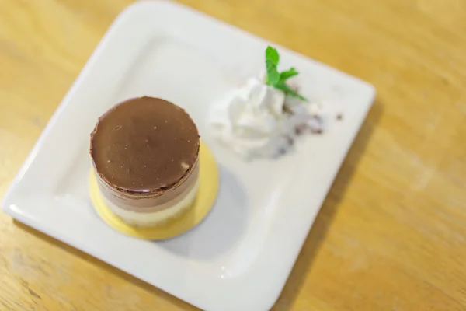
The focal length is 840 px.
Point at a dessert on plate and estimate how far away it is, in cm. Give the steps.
Position in the image: (146, 160)
Edges: (140, 98), (152, 225)
Span in pixels = sqrt((152 - 140)^2 + (225 - 98)^2) = 128 px
Actual span ≈ 7.3 cm
Distance from the camera = focal length * actual span / span in pixels = 840 * 7.3 / 128 = 47.9 cm
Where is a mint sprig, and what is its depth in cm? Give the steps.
Position in the image: (279, 76)
Edges: (266, 49), (303, 100)
Span in pixels = sqrt((303 - 266)^2 + (100 - 49)^2) = 63 px
Actual span ≈ 3.9 cm
Distance from the camera = focal length * actual span / span in pixels = 840 * 3.9 / 63 = 52.0 cm
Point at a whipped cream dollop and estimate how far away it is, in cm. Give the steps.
Position in the image: (262, 120)
Edges: (210, 120), (321, 118)
Span in pixels = sqrt((321 - 210)^2 + (120 - 118)^2) = 111 px
Actual span ≈ 7.1 cm
Distance from the camera = focal length * actual span / span in pixels = 840 * 7.1 / 111 = 53.7 cm
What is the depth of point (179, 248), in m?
0.51
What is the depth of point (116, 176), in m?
0.47
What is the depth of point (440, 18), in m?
0.59
